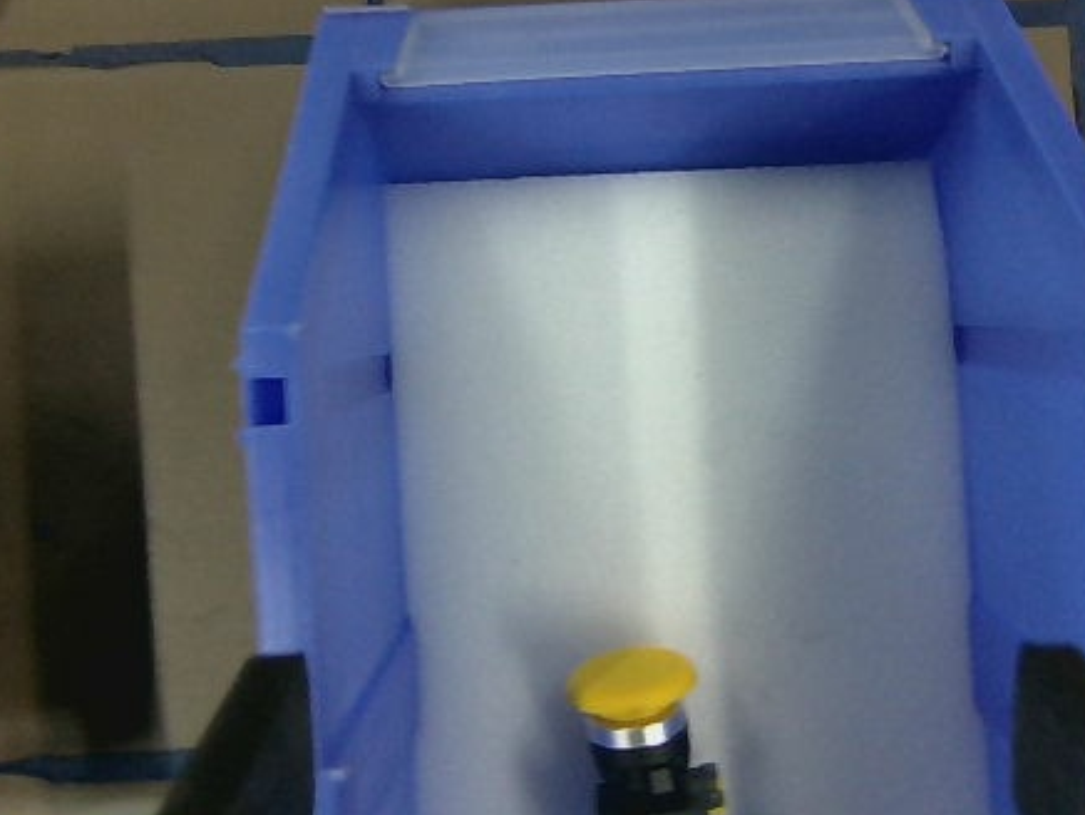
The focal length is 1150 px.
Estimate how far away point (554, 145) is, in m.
0.349
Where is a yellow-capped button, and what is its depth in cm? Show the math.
Position in the image: (629, 689)
Opposite edges: (570, 695), (696, 679)
Size in the image = √((696 - 570)² + (695 - 679)²) = 127 px
True size ≈ 3.8 cm
Distance from the camera = focal length × true size / size in the image = 1150 × 3.8 / 127 = 34.4 cm
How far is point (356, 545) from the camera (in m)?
0.294
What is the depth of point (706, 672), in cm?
35.7
